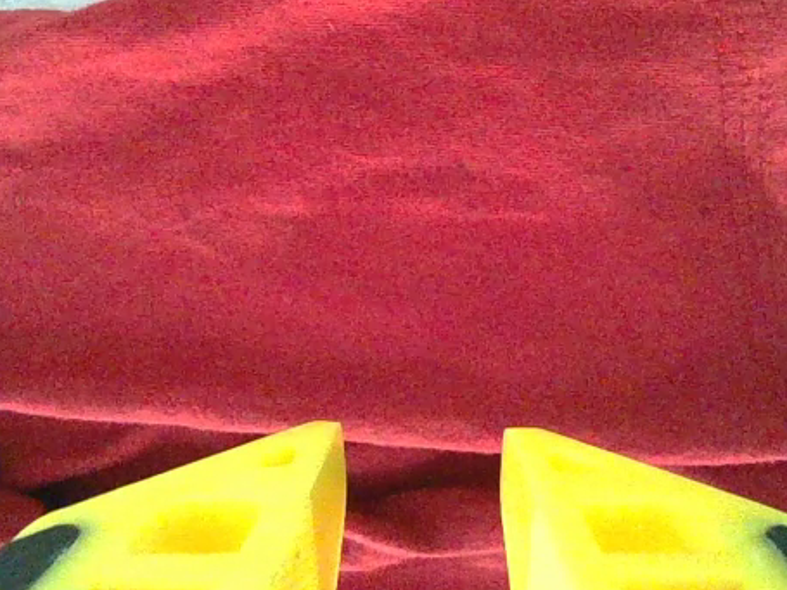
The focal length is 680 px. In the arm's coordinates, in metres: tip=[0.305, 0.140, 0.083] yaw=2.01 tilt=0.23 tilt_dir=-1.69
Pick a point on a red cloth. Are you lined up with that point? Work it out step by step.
Red cloth: pixel (441, 172)
Going straight down, the gripper lands at: (479, 275)
Gap right in the picture ≈ -0.009 m
Gap up in the picture ≈ 0.024 m
Picture right, in the arm's axes = (cos(yaw), sin(yaw)) = (cos(2.01), sin(2.01)) = (-0.425, 0.905)
Picture up, in the arm's axes = (-sin(yaw), cos(yaw)) = (-0.905, -0.425)
Move = gap right × picture right + gap up × picture up = -0.009 × (-0.425, 0.905) + 0.024 × (-0.905, -0.425) = (-0.018, -0.018) m
Goal = tip + move = (0.305, 0.140) + (-0.018, -0.018) = (0.287, 0.122) m
Distance to move = √((-0.018)² + (-0.018)²) = 0.025 m
Lined up (within 0.02 m)? 0.025 ≥ 0.02, so no
